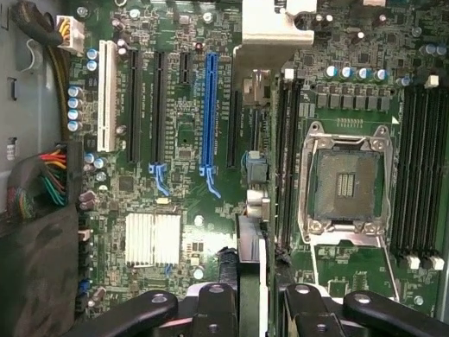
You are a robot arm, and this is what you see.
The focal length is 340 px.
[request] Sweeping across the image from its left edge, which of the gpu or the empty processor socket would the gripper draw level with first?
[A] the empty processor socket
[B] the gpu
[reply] [B] the gpu
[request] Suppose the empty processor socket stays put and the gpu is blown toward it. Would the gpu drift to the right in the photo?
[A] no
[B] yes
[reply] [B] yes
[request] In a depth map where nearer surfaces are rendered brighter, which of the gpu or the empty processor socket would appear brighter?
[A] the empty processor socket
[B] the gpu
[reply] [B] the gpu
